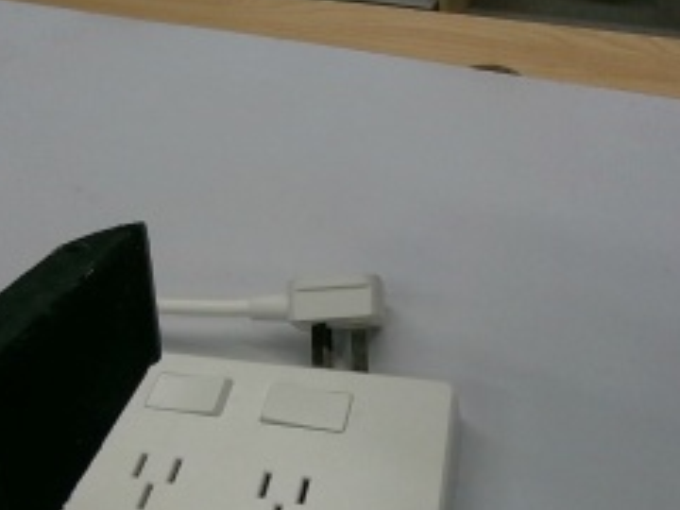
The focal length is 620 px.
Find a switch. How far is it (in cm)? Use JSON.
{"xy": [301, 409], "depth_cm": 20.6}
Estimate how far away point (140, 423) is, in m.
0.21
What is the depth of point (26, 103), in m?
0.43
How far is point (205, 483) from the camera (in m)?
0.19
